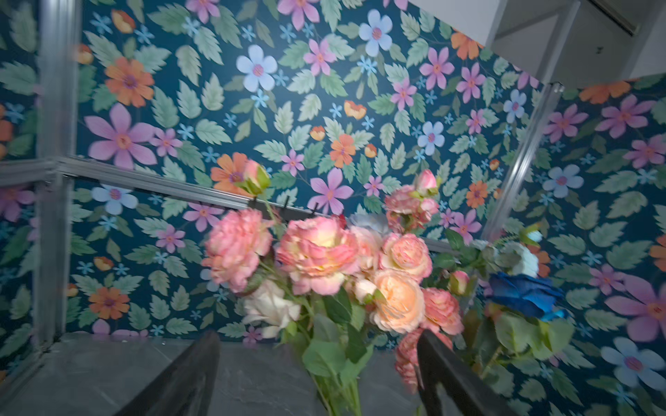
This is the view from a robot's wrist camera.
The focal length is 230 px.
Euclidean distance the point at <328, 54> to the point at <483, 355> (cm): 61.1
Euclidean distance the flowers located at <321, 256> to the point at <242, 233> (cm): 7.2
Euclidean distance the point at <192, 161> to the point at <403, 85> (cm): 56.9
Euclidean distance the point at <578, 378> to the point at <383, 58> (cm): 90.3
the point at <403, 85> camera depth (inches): 24.3
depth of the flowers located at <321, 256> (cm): 18.6
